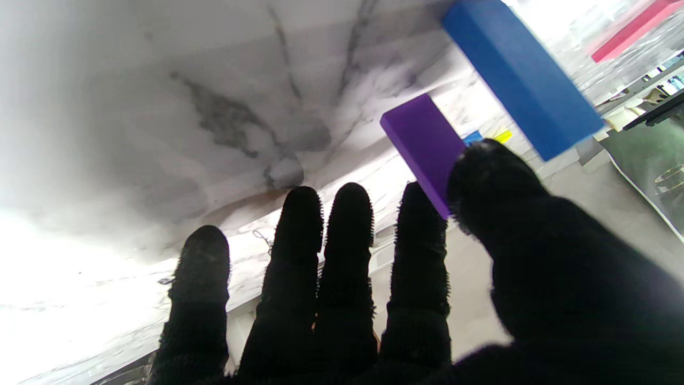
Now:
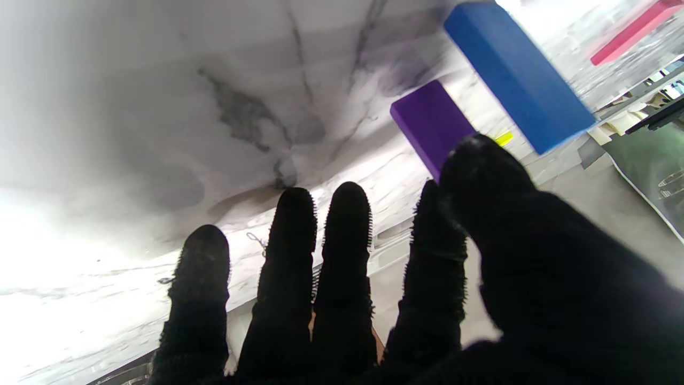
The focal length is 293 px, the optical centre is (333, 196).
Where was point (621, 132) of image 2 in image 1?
[618, 128]
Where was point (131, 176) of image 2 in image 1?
[107, 186]
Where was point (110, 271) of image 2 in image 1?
[95, 282]
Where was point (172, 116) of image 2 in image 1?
[147, 123]
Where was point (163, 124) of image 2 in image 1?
[138, 131]
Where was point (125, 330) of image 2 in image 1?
[118, 337]
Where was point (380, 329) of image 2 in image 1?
[379, 330]
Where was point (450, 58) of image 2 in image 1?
[448, 57]
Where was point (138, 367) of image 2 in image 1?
[135, 370]
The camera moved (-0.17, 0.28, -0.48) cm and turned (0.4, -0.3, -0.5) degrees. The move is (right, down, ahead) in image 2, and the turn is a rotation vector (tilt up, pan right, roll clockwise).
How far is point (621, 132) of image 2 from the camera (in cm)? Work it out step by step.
Match in image 1: (618, 128)
Lens distortion: small
Without the rotation = (618, 128) rotated by (-0.4, 0.3, 0.5) degrees = (621, 132)
Shift in x = 621 - 621 = 0 px, too small to triangulate
Depth by eye ~ 239.2 cm
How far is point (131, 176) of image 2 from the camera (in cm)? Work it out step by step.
Match in image 1: (107, 186)
Lens distortion: small
Without the rotation = (107, 186) rotated by (-0.4, 0.3, 0.5) degrees = (110, 186)
Shift in x = 110 - 131 = -21 px
Pixels from centre = 110 - 333 = -223 px
Depth = (focal length * move right - pixels from centre * move ahead) / shift = (293 * (-0.17) - (-223) * (-0.48)) / (-21) = (-49.81 - 107.04) / (-21) = -156.85 / (-21) = 7.5 cm
